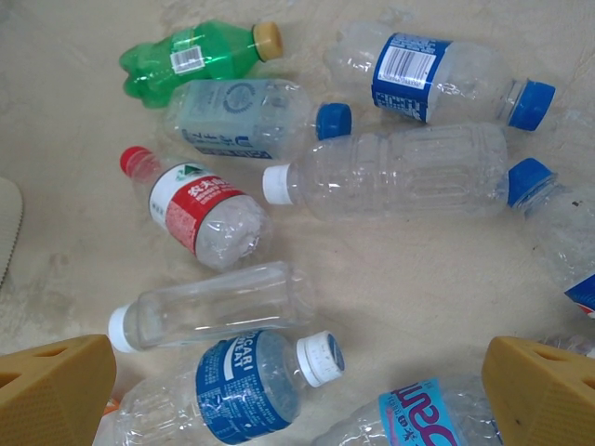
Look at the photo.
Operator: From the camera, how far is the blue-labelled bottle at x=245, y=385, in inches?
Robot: Maybe 8.8 in.
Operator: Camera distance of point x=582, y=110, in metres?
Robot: I'd say 0.253 m.
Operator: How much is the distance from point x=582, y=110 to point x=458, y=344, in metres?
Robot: About 0.184 m.
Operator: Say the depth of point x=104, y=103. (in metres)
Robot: I'd say 0.441 m.
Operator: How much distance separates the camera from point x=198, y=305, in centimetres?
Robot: The depth is 24.8 cm.
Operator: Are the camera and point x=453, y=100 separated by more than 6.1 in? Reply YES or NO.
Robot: YES
